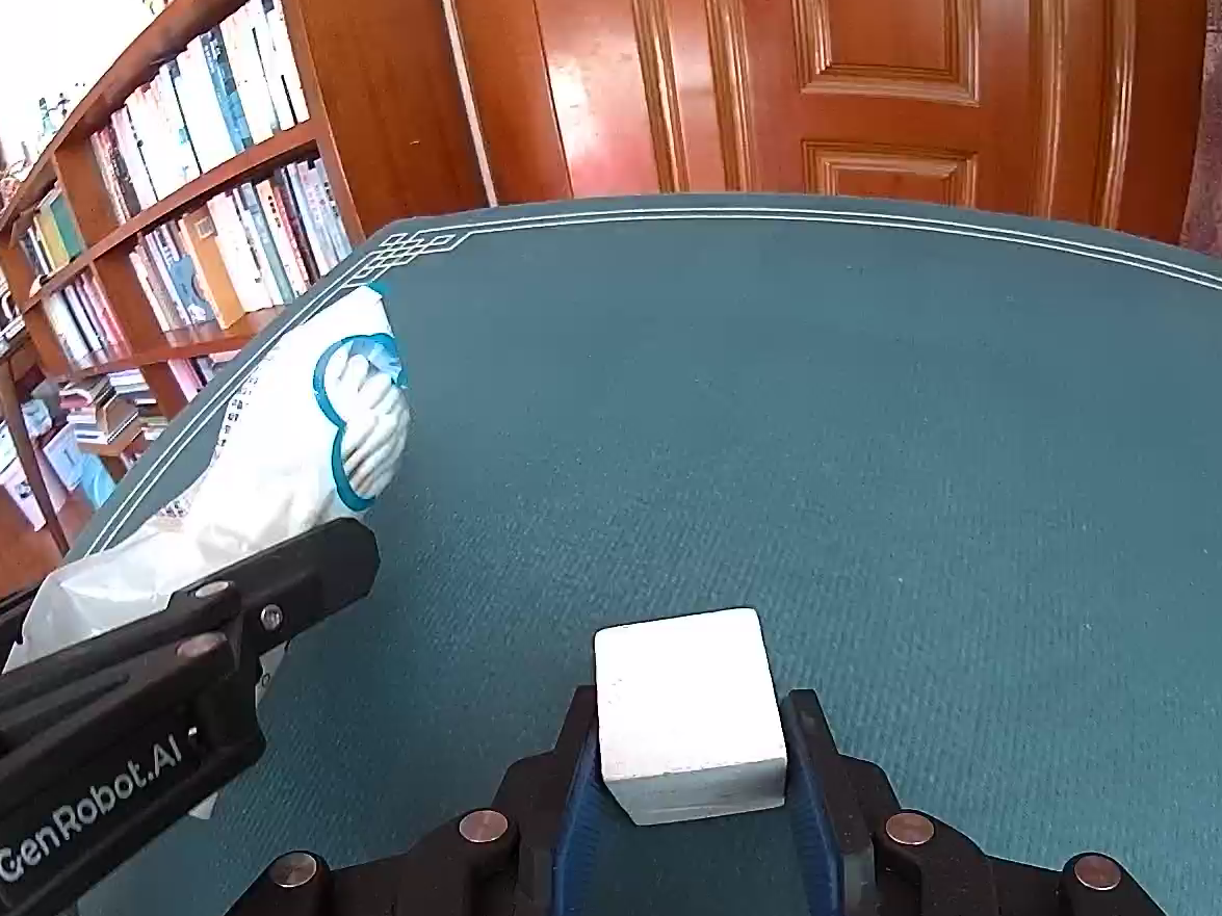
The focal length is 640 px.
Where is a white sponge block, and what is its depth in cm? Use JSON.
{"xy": [687, 704], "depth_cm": 10.3}
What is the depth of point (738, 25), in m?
0.507
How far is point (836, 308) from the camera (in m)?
0.233
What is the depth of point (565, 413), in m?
0.212
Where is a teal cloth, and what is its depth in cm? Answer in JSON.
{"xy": [1144, 549], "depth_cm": 14.3}
